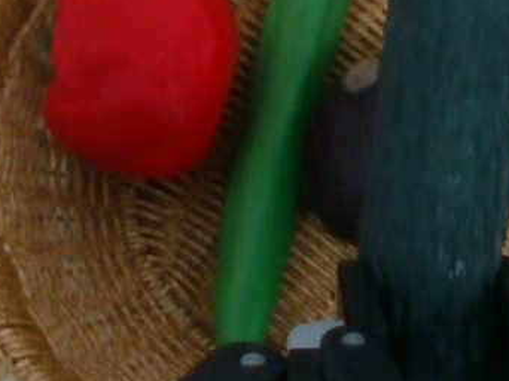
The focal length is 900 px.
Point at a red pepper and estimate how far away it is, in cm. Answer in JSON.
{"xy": [146, 42], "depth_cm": 32.0}
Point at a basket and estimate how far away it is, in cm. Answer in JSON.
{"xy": [87, 265], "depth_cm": 35.1}
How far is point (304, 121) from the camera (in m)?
0.347
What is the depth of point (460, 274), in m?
0.175
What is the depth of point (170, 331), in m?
0.355
